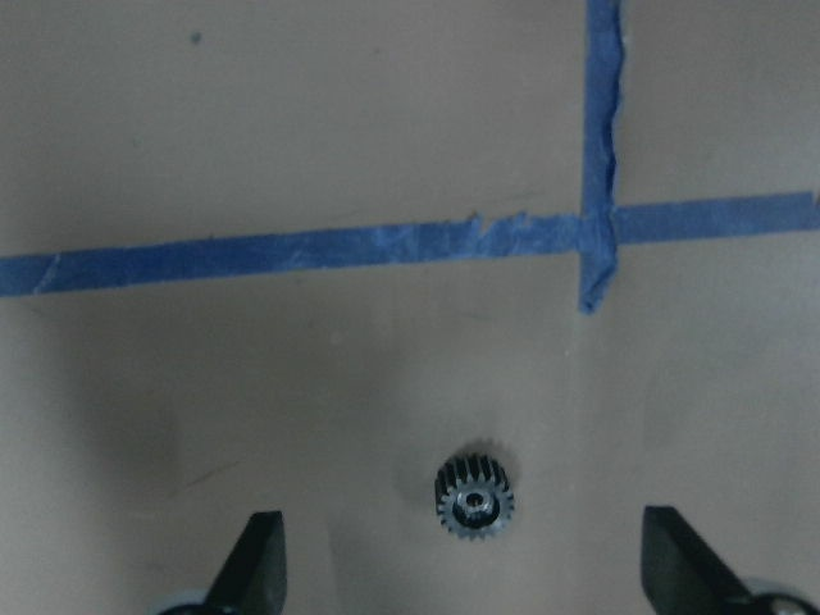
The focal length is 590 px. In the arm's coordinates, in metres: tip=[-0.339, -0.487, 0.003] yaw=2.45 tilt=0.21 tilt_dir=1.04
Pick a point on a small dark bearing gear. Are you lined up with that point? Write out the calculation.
Small dark bearing gear: at (475, 501)
Spot straight below the gripper: (457, 508)
Offset right in the image ≈ 0.006 m
Offset up in the image ≈ 0.000 m
Image right, in the arm's axes = (cos(yaw), sin(yaw)) = (cos(2.45), sin(2.45)) = (-0.770, 0.638)
Image up, in the arm's axes = (-sin(yaw), cos(yaw)) = (-0.638, -0.770)
Move = offset right × image right + offset up × image up = 0.006 × (-0.770, 0.638) + 0.000 × (-0.638, -0.770) = (-0.005, 0.004) m
New position = tip + move = (-0.339, -0.487) + (-0.005, 0.004) = (-0.344, -0.483) m
Length of the move = √((-0.005)² + 0.004²) = 0.006 m
Lined up (within 0.02 m)? 0.006 < 0.02, so yes
